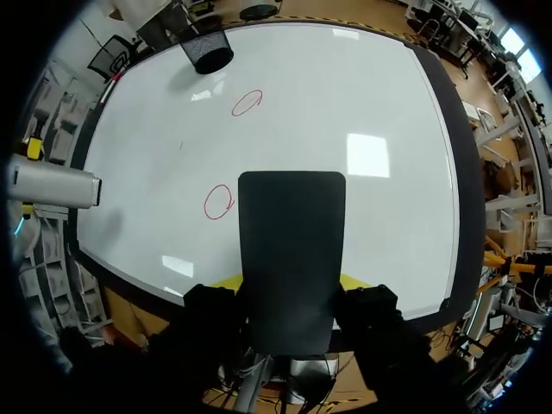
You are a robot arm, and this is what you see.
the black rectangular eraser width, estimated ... 49 millimeters.
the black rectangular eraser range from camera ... 84 millimeters.
